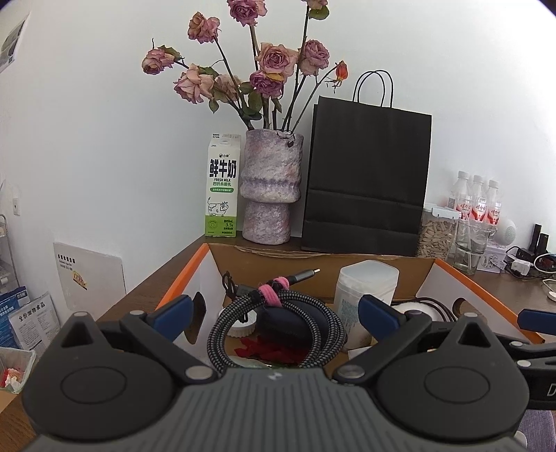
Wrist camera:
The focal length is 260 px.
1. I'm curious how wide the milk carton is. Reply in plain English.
In reality, the milk carton is 7 cm wide.
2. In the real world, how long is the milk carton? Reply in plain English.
At full length, the milk carton measures close to 24 cm.
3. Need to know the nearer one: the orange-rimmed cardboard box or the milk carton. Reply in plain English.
Of the two, the orange-rimmed cardboard box and the milk carton, the one nearest the camera is the orange-rimmed cardboard box.
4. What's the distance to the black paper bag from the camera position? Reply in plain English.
The depth of the black paper bag is 50 cm.
